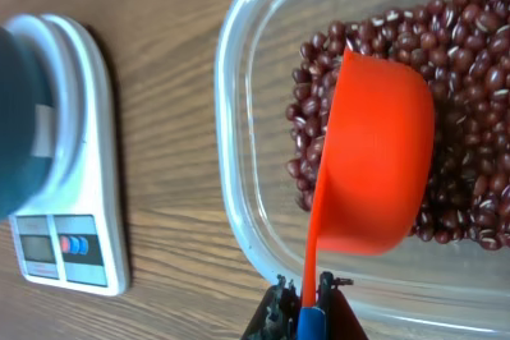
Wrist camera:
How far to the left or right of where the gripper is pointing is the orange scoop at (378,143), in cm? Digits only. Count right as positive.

+1.7

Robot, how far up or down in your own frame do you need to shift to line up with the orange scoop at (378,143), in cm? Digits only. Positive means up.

+2.7

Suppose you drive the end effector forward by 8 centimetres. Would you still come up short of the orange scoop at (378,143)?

no

